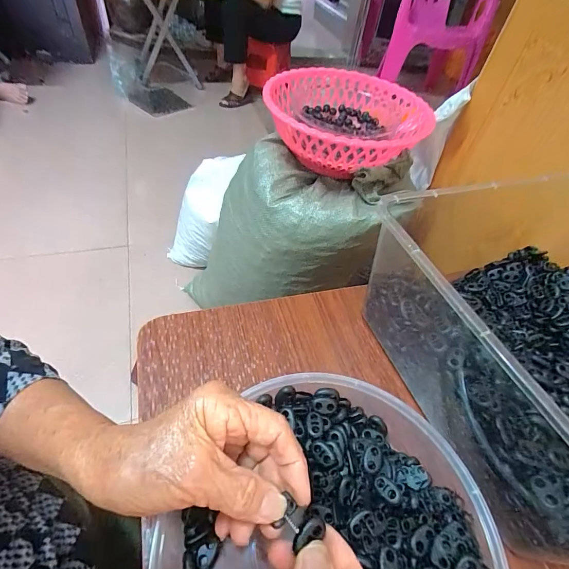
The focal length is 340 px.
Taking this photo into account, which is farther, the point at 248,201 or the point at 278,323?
the point at 248,201

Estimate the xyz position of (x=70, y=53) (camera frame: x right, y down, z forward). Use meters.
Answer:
(-1.271, -1.368, 2.005)

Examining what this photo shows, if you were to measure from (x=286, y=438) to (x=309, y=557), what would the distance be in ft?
0.192

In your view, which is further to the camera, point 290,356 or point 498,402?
point 290,356

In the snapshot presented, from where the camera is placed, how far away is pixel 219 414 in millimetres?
185

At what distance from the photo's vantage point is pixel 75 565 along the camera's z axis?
10.30 inches

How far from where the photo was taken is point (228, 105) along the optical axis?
190.0 cm

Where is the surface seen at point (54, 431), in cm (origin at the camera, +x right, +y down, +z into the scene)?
(-13.8, 8.8, 20.3)

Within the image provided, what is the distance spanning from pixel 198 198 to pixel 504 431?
34.98 inches

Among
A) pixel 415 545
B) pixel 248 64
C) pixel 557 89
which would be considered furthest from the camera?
pixel 248 64

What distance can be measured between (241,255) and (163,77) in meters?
1.817

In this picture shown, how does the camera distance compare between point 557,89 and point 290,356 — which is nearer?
point 290,356

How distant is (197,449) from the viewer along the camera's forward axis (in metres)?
0.175

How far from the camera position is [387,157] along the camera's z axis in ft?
1.837

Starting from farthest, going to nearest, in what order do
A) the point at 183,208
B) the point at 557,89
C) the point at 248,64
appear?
1. the point at 248,64
2. the point at 183,208
3. the point at 557,89

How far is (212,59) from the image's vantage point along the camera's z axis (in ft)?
6.960

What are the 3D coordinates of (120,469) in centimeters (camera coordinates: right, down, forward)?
(-8.3, 9.4, 17.2)

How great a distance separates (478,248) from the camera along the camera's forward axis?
0.584 metres

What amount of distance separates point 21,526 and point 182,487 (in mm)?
178

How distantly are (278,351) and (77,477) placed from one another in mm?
205

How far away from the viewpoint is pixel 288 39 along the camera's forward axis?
2.331 metres

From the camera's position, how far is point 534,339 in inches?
14.22

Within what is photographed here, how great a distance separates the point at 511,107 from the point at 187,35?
2.289 meters
